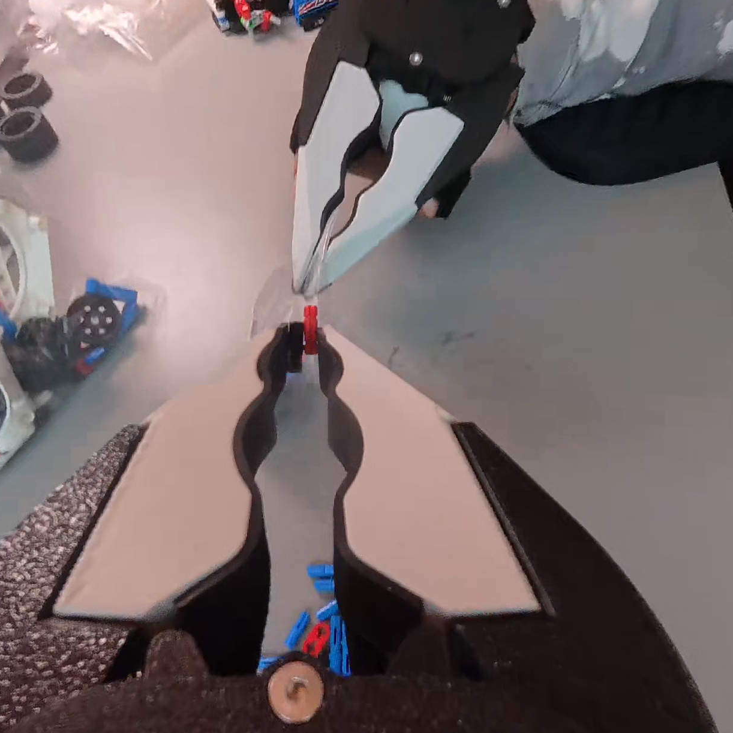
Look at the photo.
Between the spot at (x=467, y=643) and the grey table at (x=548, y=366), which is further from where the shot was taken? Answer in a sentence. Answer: In this photo, of the grey table at (x=548, y=366) and the spot at (x=467, y=643), the more distant one is the grey table at (x=548, y=366).
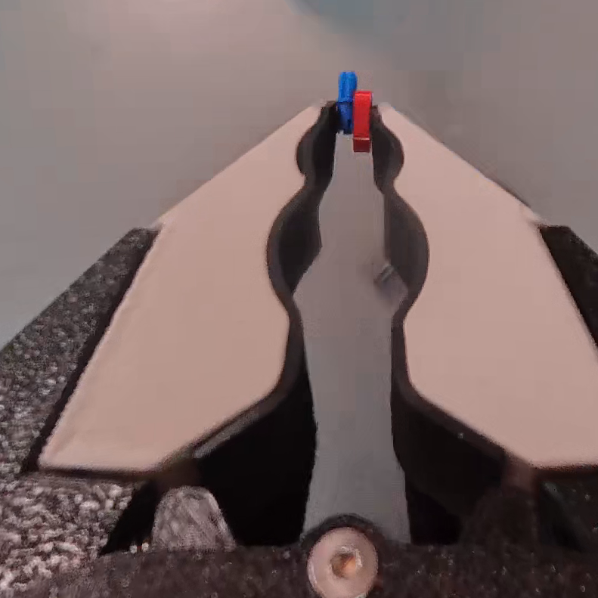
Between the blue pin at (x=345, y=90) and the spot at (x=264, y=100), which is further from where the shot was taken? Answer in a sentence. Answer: In this photo, of the spot at (x=264, y=100) and the blue pin at (x=345, y=90), the more distant one is the spot at (x=264, y=100).
